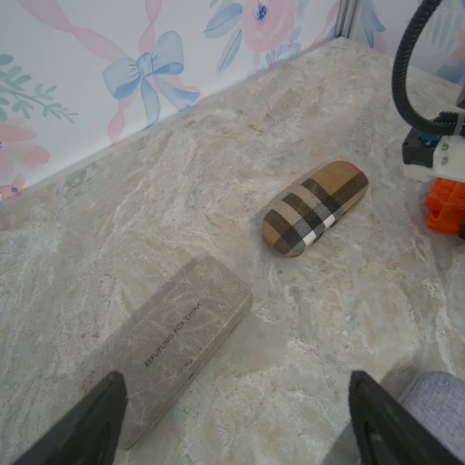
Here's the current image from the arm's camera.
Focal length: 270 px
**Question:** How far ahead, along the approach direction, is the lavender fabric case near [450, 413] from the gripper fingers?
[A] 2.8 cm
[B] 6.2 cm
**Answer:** B

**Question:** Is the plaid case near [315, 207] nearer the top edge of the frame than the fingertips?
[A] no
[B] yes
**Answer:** B

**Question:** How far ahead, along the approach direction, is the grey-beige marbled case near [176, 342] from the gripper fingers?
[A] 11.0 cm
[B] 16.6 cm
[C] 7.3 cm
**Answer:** A

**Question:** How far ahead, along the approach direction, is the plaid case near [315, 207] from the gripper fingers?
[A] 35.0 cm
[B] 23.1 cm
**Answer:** B

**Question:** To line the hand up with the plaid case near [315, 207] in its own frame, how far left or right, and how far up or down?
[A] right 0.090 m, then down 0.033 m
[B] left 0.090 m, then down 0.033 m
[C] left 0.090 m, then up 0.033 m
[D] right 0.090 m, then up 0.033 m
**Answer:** A

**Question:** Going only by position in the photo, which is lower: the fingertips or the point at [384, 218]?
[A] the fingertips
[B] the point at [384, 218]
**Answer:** A

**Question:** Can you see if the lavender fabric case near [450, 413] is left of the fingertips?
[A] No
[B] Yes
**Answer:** A

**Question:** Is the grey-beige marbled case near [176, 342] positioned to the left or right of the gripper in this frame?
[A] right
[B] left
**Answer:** B

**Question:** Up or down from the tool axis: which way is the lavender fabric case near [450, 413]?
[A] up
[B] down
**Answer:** B

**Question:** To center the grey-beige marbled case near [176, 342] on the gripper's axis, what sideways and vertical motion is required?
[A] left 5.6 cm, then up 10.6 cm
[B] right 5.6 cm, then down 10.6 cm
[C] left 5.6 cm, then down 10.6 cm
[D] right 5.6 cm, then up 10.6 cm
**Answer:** C

